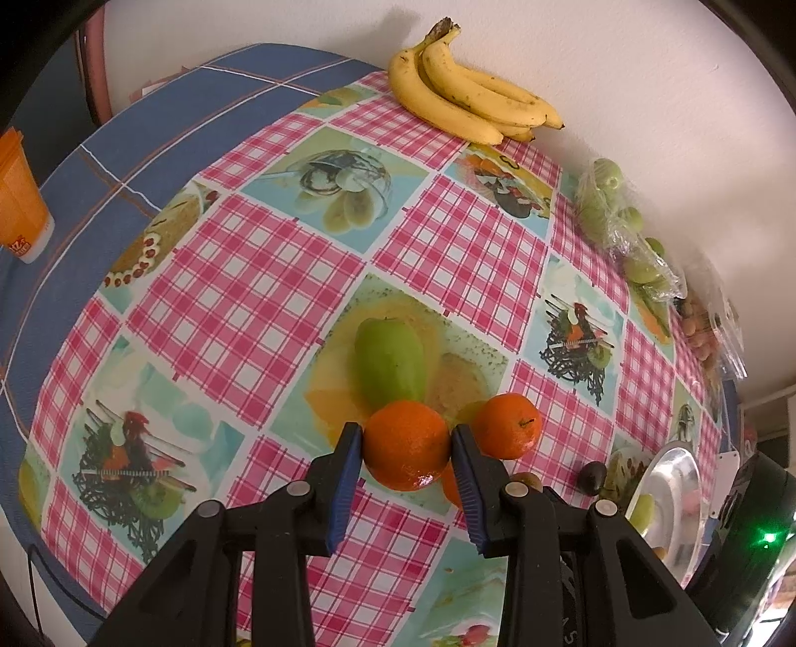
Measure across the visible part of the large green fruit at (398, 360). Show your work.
Real span: about 3.5 cm
Opposite edges: (354, 367), (423, 357)
Apparent span = sqrt((423 - 354)^2 + (367 - 357)^2) = 70 px
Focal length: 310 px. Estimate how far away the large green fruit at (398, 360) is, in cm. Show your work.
Distance from the camera = focal length * real span / apparent span = 310 * 3.5 / 70 = 15.5 cm
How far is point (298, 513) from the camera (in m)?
0.07
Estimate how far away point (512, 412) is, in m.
0.16
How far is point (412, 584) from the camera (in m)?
0.14
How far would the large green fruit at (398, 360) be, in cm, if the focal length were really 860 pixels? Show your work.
Distance from the camera = focal length * real span / apparent span = 860 * 3.5 / 70 = 43.0 cm
